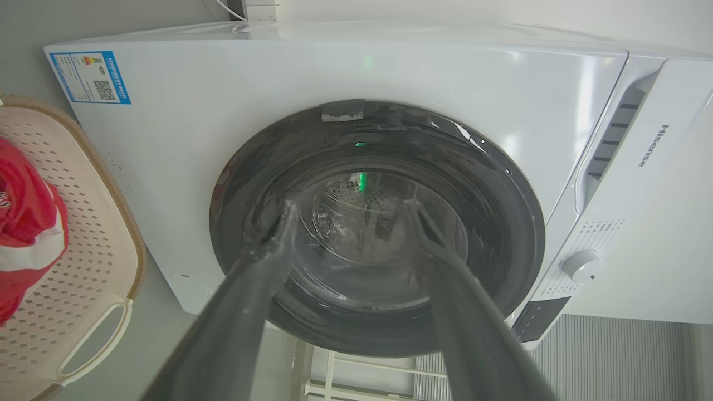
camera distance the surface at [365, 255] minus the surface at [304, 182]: 0.145 m.
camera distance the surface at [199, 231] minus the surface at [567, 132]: 0.188 m.
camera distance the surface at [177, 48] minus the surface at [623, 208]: -0.062 m.
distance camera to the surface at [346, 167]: 0.349 m.
